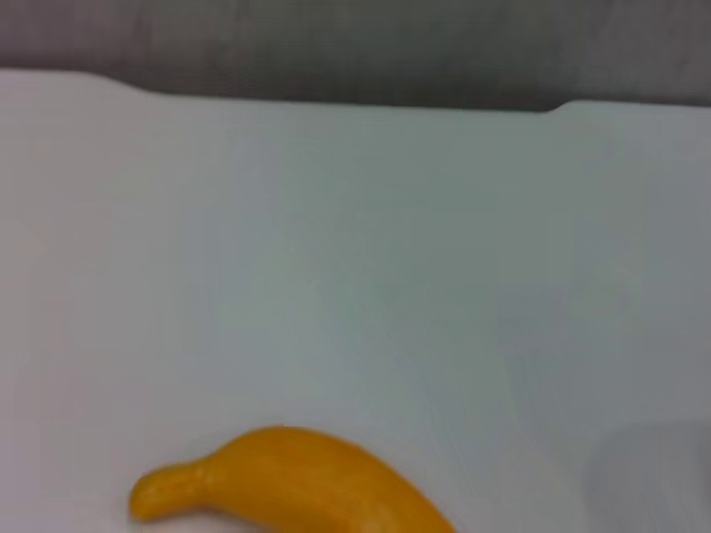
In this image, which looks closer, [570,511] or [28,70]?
[570,511]

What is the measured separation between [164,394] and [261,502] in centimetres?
6.9

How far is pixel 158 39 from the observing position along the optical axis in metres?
0.413

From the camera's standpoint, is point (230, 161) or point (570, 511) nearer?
point (570, 511)

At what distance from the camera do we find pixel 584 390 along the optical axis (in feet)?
1.077

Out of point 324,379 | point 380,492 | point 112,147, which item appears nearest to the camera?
point 380,492

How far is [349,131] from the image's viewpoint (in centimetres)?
44.2

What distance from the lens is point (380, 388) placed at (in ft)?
0.992

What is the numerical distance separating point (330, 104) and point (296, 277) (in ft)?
0.547

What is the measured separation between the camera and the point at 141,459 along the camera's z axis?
0.838ft

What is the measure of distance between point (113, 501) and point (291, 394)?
0.081 meters

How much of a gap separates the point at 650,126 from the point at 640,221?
14.2 centimetres

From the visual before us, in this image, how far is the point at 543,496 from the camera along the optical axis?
28.2 cm

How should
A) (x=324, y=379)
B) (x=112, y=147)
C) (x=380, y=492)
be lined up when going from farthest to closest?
(x=112, y=147) → (x=324, y=379) → (x=380, y=492)

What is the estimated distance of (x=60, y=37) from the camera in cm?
39.5

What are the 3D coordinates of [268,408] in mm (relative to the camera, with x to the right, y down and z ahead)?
(-33, 58, 283)

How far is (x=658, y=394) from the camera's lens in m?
0.337

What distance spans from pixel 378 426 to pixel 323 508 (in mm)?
66

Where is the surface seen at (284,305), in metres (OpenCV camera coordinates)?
(-0.030, 0.017, 0.323)

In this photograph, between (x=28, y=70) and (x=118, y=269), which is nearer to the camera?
(x=118, y=269)

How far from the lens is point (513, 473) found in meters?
0.287

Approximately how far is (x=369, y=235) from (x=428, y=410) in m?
0.111

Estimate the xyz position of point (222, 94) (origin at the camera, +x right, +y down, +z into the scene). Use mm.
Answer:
(-83, -116, 451)
